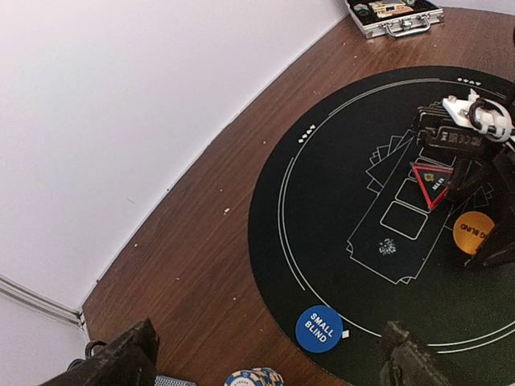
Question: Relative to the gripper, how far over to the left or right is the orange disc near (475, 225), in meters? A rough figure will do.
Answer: right by 0.21

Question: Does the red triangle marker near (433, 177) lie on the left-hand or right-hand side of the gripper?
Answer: right

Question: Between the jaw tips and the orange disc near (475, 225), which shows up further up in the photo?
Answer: The orange disc near (475, 225).

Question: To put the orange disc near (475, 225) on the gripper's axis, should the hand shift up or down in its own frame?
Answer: down

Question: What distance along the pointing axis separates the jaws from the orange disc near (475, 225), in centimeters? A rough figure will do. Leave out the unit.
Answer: 13

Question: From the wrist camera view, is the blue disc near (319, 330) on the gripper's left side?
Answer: No.

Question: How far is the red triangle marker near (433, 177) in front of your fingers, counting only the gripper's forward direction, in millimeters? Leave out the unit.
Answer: 201

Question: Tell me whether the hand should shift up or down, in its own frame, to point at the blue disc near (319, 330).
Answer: down

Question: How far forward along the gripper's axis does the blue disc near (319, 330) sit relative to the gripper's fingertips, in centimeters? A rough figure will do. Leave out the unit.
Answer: 11

